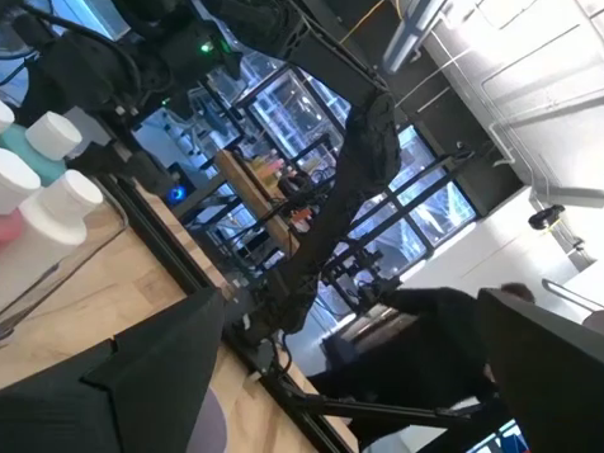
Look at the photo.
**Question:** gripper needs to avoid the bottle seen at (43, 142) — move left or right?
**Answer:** right

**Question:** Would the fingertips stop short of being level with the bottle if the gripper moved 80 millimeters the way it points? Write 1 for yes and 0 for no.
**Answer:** 1

